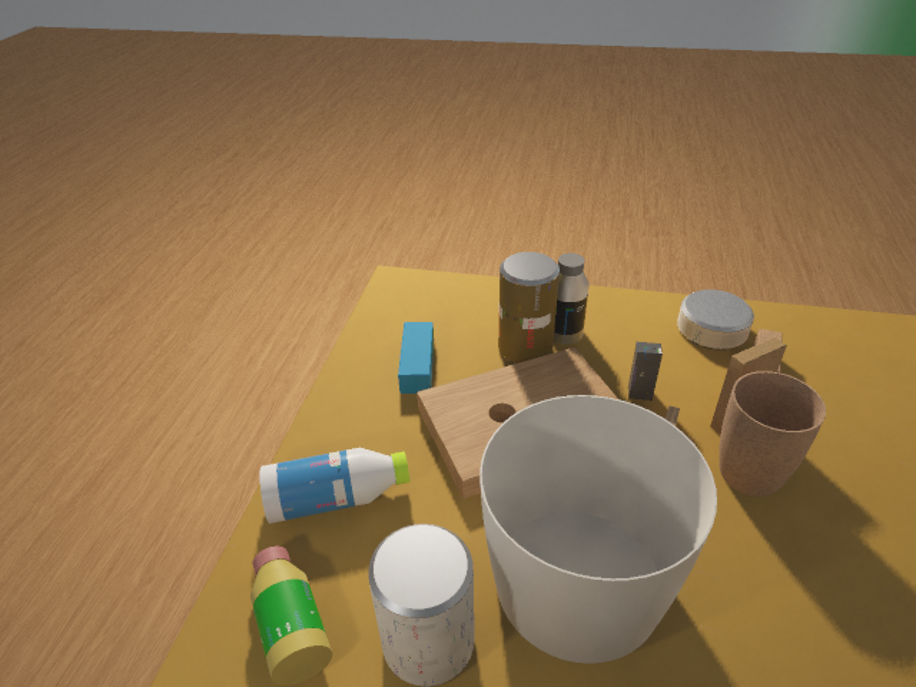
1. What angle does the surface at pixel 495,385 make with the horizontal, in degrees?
0
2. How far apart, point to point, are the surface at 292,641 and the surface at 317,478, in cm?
15.0
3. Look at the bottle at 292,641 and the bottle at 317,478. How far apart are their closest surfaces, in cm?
3.8
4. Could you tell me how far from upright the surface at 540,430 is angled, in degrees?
4
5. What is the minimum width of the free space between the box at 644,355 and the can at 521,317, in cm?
9.8
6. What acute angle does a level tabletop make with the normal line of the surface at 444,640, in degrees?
0
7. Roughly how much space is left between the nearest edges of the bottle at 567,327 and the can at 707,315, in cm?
11.9
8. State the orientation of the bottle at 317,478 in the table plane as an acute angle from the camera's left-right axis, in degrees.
13
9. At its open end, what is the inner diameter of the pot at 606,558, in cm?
16.6
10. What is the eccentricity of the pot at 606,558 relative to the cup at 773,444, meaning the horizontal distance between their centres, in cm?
21.9
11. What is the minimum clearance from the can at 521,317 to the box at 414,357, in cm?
7.9
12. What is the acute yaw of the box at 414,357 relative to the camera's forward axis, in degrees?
2
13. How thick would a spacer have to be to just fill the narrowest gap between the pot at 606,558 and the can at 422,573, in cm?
1.8
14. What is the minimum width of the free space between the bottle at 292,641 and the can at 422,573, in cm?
3.7
